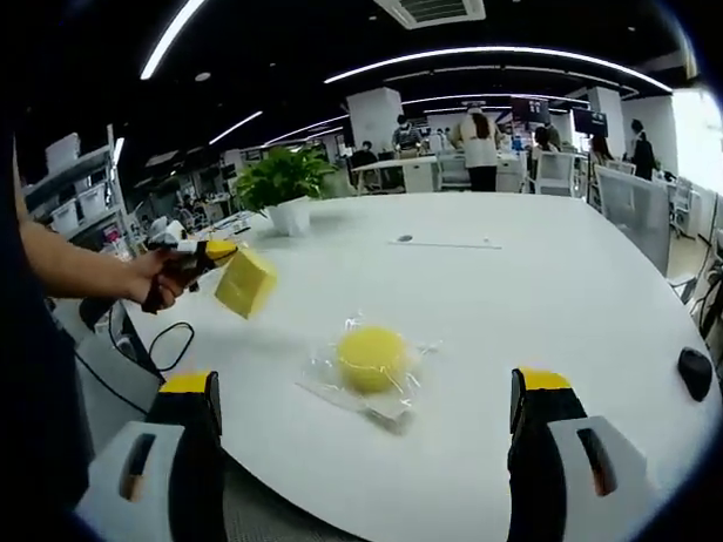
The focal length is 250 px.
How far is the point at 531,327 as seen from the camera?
0.28 metres

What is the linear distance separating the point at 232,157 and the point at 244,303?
6517 millimetres

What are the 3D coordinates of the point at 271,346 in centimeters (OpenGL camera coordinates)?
(-14.3, -12.1, -36.3)

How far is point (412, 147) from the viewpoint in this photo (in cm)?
384.4

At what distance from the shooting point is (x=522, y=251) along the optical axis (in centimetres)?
46.7

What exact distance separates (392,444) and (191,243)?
0.38m

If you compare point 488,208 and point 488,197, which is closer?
point 488,208

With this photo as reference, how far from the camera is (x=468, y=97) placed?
15.298 ft

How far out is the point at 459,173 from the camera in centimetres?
284.6

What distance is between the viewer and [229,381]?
0.30 meters

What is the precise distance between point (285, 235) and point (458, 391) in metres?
0.80

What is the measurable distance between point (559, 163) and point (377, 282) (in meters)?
2.56

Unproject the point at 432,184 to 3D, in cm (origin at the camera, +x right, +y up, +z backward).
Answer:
(92.9, 113.0, -301.0)

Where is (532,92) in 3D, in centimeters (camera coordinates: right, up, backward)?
(406.1, 425.4, -362.3)

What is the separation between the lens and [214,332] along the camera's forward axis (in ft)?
1.38

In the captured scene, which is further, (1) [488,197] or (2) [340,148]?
(2) [340,148]

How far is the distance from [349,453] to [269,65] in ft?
14.31

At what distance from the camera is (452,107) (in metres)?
4.98

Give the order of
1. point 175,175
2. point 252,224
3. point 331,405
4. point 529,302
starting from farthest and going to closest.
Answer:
point 175,175 > point 252,224 > point 529,302 > point 331,405

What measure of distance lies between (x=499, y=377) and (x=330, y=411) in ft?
0.65

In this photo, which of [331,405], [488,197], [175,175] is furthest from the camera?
[175,175]

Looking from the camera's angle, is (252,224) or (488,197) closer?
(488,197)

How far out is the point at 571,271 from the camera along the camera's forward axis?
36.0cm
